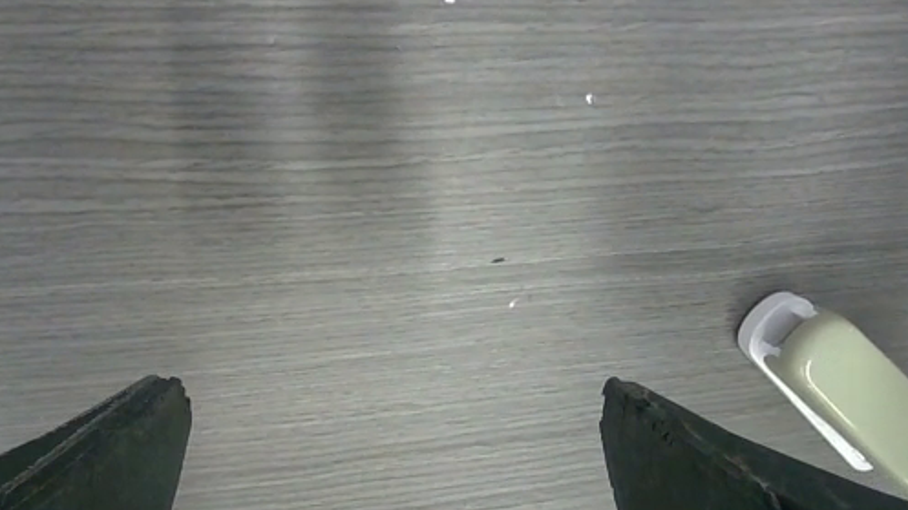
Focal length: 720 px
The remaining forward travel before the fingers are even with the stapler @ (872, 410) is 1.8 in.
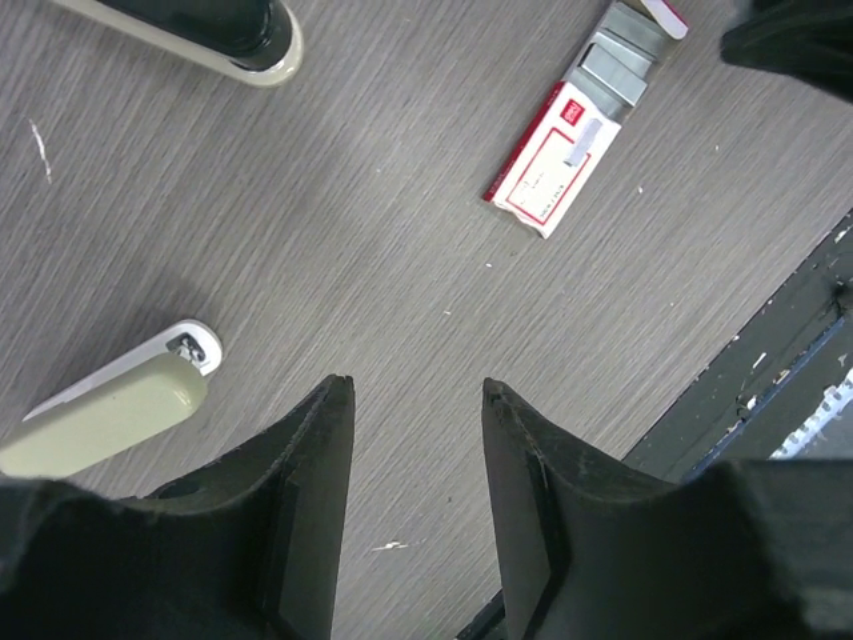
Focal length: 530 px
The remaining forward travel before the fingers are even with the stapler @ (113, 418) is 1.2 in.
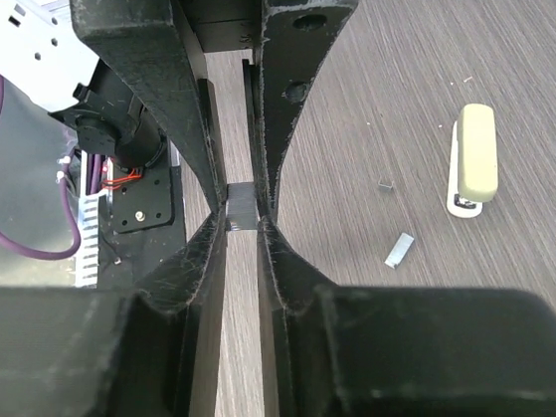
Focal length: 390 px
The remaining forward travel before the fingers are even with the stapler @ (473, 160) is 5.6 in.
